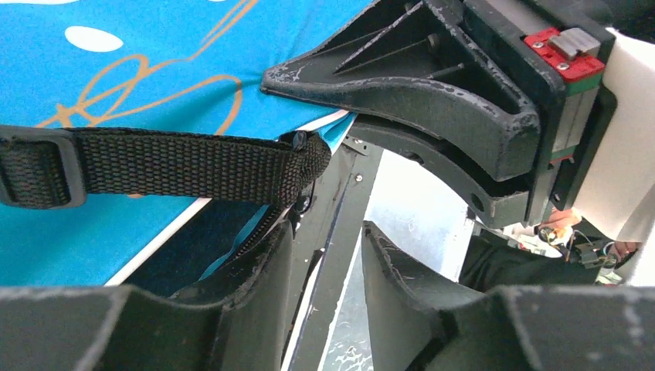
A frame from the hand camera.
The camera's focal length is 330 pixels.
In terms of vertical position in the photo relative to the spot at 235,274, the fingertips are further up.
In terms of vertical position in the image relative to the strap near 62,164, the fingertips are further down.
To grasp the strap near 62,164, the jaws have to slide left.
